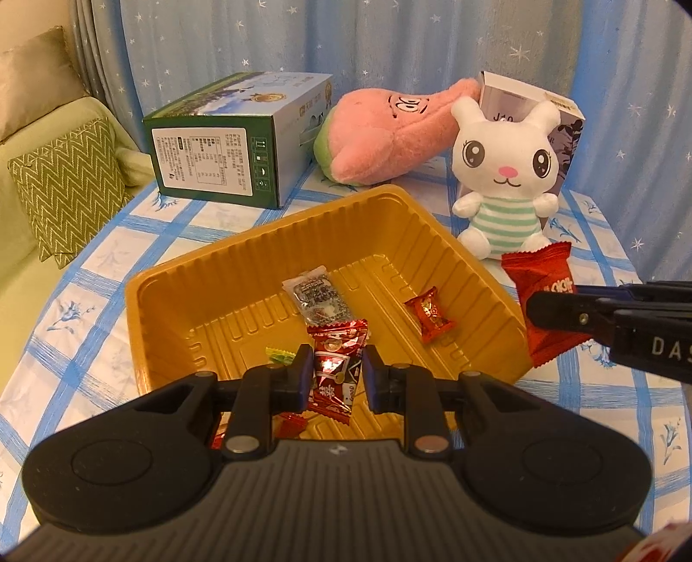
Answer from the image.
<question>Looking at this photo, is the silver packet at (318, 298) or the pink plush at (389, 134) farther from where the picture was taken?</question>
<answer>That would be the pink plush.</answer>
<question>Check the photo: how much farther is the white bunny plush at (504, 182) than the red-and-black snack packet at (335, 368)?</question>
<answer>About 14.5cm further away.</answer>
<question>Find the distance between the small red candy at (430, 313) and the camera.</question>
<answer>It's 27.0cm away.</answer>
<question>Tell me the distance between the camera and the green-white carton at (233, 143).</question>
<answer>It's 34.8cm away.</answer>
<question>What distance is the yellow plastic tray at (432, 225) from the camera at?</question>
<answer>I'd estimate 27.9cm.</answer>
